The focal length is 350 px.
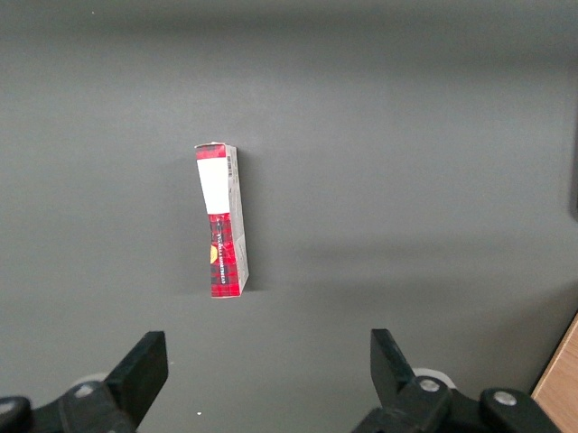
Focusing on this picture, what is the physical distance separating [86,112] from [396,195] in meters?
0.473

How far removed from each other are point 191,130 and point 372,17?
0.299 meters

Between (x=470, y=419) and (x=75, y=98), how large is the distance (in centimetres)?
59.2

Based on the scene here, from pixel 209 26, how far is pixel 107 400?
512mm

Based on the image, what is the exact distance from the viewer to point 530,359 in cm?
58.7

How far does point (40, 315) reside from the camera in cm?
56.4

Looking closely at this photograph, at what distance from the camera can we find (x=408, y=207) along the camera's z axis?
0.532 meters

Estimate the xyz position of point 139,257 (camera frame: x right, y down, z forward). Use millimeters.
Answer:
(-238, 57, 546)

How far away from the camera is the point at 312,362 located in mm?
583

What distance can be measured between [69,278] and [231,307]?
0.259 m

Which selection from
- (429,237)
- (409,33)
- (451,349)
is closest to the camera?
(409,33)

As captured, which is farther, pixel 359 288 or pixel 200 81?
pixel 359 288

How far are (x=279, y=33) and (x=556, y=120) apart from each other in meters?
0.422

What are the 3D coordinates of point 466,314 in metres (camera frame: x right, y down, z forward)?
(0.284, 0.151, 0.566)

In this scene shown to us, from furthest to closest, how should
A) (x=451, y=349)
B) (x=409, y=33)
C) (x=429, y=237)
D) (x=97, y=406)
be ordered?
(x=451, y=349) > (x=429, y=237) > (x=409, y=33) > (x=97, y=406)

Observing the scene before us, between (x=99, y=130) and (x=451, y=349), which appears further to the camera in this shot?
(x=451, y=349)

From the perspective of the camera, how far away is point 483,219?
53.6cm

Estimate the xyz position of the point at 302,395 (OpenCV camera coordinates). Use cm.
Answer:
(2.0, 29.9, 59.8)

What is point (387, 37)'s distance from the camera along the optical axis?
487mm

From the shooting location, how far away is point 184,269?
550 millimetres

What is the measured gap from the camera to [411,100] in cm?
50.3

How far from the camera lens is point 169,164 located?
0.520 m
